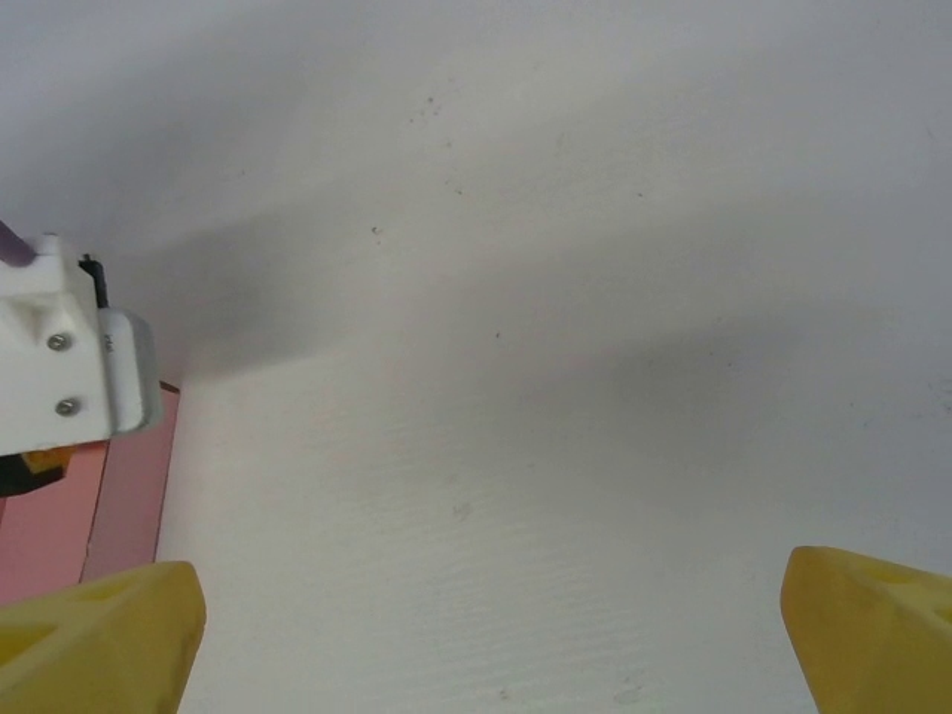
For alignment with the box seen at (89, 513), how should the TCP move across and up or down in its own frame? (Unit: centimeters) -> Move the gripper 13.8 centimeters left and 6.5 centimeters down.
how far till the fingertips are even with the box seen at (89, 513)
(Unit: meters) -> 0.088 meters or so.
